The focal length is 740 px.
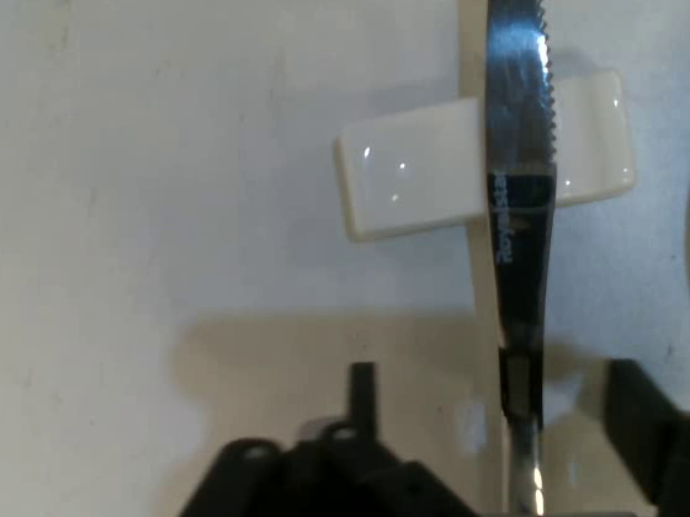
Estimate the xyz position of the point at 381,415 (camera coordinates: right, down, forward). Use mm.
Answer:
(10, 45, 214)

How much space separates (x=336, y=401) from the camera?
0.216 meters

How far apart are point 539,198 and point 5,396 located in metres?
0.169

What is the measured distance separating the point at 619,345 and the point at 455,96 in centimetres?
8.3

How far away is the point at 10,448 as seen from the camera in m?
0.231

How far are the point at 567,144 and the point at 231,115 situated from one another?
0.096 meters

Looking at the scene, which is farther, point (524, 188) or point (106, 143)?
point (106, 143)

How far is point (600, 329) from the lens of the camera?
0.673 ft

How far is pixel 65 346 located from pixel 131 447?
0.120ft

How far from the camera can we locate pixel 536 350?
7.71 inches

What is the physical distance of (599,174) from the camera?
0.192 metres

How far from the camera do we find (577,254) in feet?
0.677

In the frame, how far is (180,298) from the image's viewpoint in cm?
22.3

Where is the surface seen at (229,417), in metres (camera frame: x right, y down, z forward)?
(-0.034, 0.047, 0.220)

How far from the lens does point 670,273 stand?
203 millimetres

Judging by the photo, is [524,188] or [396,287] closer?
[524,188]

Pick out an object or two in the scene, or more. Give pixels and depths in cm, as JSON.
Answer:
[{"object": "knife", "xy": [518, 192], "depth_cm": 19.2}]

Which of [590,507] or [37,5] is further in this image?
[37,5]
